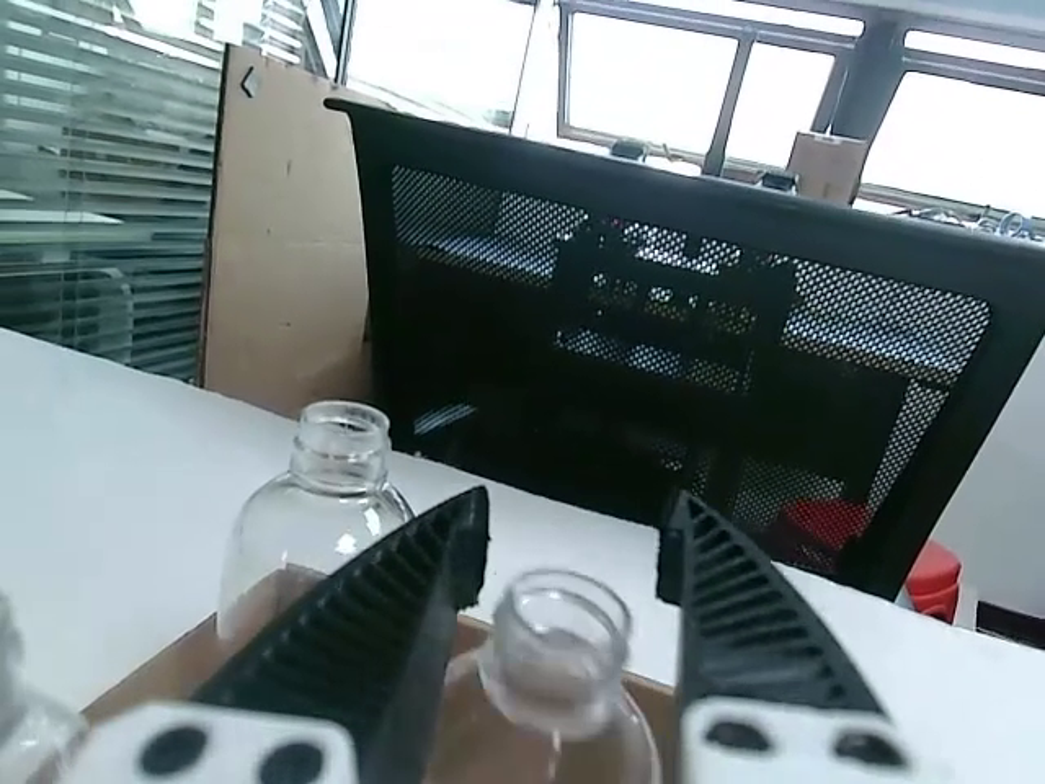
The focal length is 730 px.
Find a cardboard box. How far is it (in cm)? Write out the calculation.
Location: (825, 162)
Edges: (791, 158), (861, 174)
Apparent size = √((861 - 791)² + (174 - 158)²) = 72 px
Real size ≈ 17.8 cm
Depth = focal length × real size / apparent size = 730 × 17.8 / 72 = 180.5 cm
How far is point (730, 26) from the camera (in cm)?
202.8
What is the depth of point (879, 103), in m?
1.955
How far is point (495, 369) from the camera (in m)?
0.727
